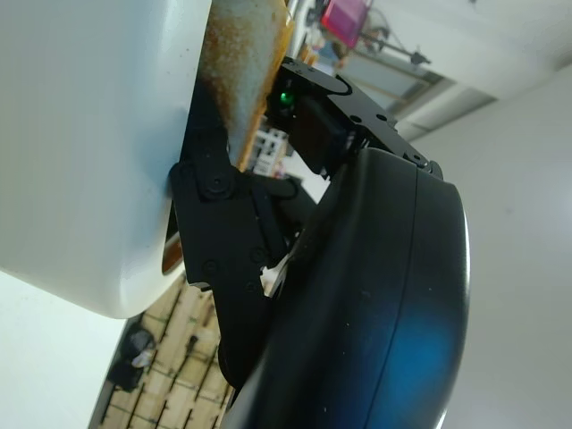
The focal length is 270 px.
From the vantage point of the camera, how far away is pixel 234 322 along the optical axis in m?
0.068

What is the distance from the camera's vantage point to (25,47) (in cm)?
6.7

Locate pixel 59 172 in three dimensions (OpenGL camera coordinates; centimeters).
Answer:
(-6.6, 1.2, -8.0)

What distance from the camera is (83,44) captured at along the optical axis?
6.5cm

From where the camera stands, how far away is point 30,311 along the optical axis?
267 millimetres

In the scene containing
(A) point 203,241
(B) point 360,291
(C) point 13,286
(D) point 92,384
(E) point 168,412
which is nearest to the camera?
(B) point 360,291

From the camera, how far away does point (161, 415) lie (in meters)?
2.808

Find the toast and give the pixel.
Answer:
(246, 62)

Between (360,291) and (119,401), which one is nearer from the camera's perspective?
(360,291)

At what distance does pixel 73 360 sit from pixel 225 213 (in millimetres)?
483

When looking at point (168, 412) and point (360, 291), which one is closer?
point (360, 291)

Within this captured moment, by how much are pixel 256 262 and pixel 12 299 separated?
0.958 ft

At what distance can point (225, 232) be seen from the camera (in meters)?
0.077

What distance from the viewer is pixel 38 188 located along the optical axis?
0.084m

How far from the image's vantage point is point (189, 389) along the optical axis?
9.410ft

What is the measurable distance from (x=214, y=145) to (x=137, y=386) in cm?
367.3

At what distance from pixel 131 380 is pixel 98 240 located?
351.6cm

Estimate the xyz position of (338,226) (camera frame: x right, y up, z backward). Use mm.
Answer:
(14, -4, -63)
